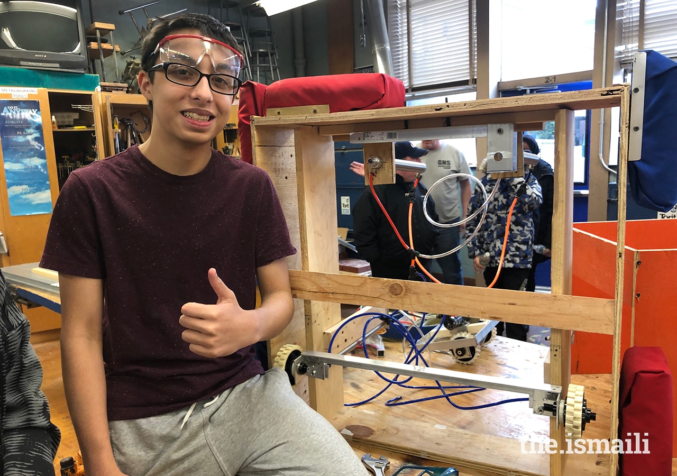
- Going by actual dimensions, which is the bigger object here, the wooden beam near <460, 107> or the black eyeglasses?
- The wooden beam
- Which is closer to the camera if you compare the red padded cushion near <314, 96> and the wooden beam near <460, 107>?
- The wooden beam
- Range to the black eyeglasses in cm?
- ~107.5 centimeters
